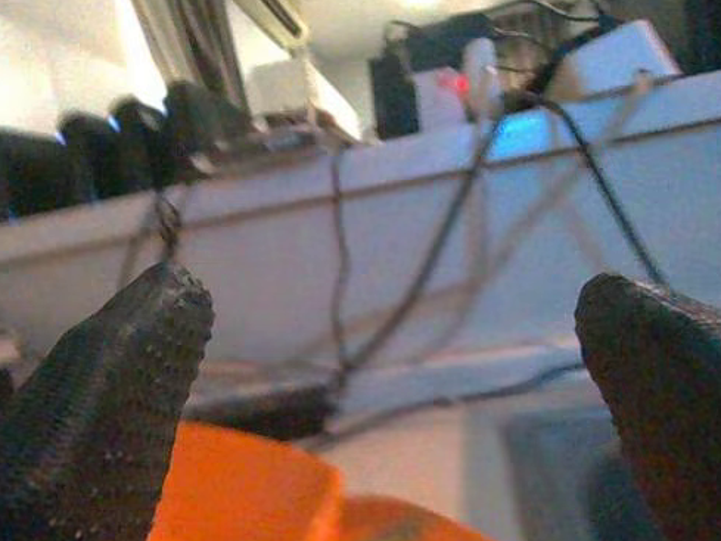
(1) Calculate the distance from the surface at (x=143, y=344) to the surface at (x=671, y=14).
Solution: roughly 0.68 m
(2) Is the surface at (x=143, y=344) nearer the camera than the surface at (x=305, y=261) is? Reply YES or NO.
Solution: YES
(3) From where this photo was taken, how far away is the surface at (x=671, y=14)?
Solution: roughly 0.60 m
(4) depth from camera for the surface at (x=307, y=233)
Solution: roughly 0.52 m
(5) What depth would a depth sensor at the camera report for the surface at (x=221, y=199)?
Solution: roughly 0.53 m
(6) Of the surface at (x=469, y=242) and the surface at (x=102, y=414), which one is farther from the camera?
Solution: the surface at (x=469, y=242)
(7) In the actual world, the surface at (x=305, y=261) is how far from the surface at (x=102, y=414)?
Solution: roughly 0.46 m
